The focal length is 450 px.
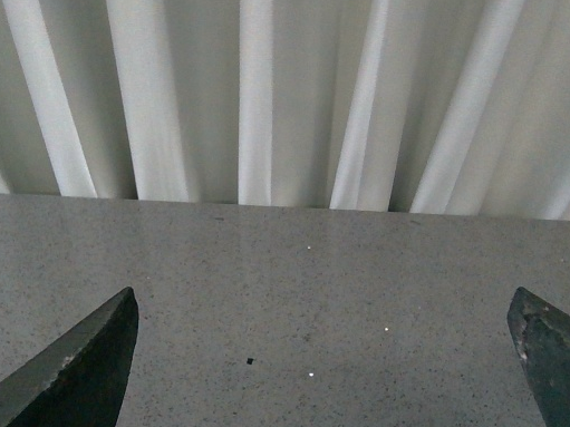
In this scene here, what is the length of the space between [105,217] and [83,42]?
236mm

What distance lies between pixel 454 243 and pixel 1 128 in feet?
2.179

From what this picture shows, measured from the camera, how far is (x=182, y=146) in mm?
607

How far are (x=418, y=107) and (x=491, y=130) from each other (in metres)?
0.097

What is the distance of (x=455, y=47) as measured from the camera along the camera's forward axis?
0.544 m

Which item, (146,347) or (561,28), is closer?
(146,347)

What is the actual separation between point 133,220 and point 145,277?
0.133 meters

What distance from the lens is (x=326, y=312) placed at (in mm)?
481

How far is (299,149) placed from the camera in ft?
2.039

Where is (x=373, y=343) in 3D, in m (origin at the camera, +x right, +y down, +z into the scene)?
(0.088, 0.130, 0.446)

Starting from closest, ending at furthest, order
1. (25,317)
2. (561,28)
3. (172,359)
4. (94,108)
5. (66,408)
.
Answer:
1. (66,408)
2. (172,359)
3. (25,317)
4. (561,28)
5. (94,108)

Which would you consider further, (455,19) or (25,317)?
(455,19)

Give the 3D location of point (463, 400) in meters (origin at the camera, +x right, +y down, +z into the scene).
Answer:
(0.157, 0.165, 0.392)

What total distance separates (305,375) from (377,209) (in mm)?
317

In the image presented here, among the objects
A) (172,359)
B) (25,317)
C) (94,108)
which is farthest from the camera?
(94,108)

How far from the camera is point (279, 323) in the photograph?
464mm

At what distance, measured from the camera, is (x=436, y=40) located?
21.34 inches

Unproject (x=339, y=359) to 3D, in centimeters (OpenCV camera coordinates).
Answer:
(5.2, 14.0, 42.8)

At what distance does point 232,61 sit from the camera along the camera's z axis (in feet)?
1.876

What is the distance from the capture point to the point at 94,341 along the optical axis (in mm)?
78

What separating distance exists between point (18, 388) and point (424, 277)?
517mm

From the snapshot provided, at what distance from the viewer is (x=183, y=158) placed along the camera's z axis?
0.619m
